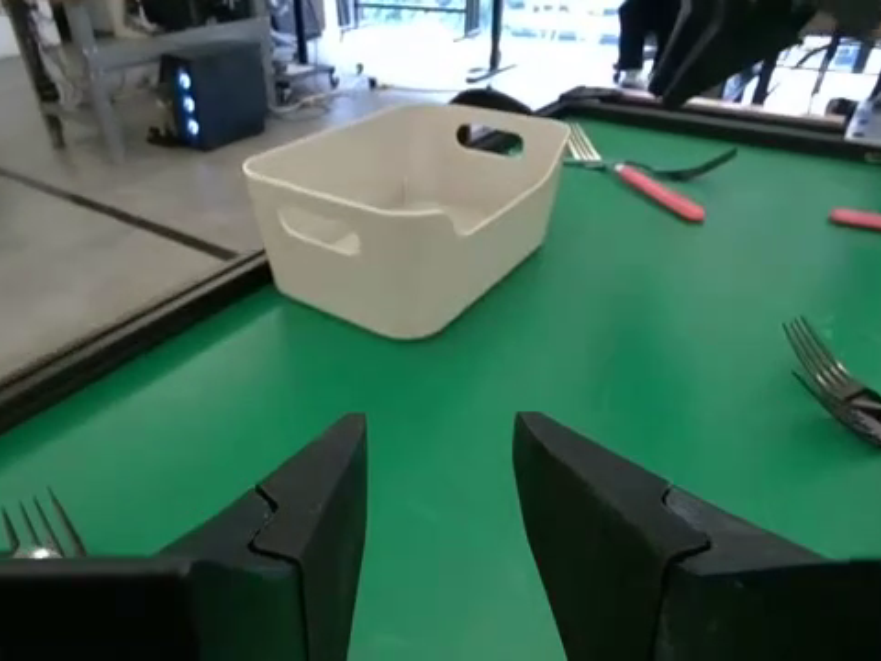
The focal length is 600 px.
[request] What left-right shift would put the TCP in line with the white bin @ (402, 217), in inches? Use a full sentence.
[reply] The left-right offset of the white bin with respect to the end effector is 0.1 inches to the left.
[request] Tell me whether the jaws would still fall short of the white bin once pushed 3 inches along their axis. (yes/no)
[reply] yes
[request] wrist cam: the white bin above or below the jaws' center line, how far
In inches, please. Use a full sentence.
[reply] From the hand camera's perspective, the white bin is offset from the gripper centerline by 0.4 inches up.
